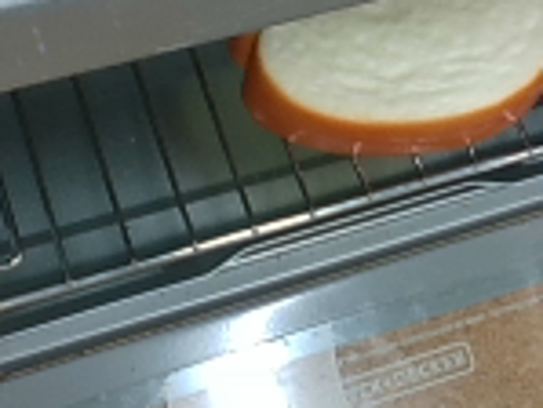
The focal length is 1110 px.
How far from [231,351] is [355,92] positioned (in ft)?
0.35

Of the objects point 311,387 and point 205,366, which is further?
point 311,387

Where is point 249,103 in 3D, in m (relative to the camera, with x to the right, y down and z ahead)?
(-0.006, -0.029, 0.326)

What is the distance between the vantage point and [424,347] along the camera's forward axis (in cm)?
45.5

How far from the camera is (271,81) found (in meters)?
0.32

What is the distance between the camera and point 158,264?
1.168ft

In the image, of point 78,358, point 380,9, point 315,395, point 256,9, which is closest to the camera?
point 256,9

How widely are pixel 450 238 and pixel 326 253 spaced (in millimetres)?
47

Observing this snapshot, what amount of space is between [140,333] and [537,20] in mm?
160

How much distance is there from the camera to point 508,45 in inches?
12.88

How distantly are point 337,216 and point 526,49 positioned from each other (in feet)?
0.28

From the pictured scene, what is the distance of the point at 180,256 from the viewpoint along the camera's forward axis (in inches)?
14.08

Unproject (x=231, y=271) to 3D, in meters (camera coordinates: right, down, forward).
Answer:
(-0.013, 0.022, 0.365)

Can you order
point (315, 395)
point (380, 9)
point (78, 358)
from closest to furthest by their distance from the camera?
1. point (380, 9)
2. point (78, 358)
3. point (315, 395)

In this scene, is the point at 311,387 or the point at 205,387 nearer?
the point at 205,387

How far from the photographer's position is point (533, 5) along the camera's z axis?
333 millimetres

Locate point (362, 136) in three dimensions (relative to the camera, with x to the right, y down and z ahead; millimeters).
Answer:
(26, -19, 320)

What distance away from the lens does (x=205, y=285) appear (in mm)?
362

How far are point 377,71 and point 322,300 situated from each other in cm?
9.7

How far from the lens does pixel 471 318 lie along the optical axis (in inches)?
18.18

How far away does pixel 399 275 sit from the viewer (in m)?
0.39

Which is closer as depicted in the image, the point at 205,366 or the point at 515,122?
the point at 515,122
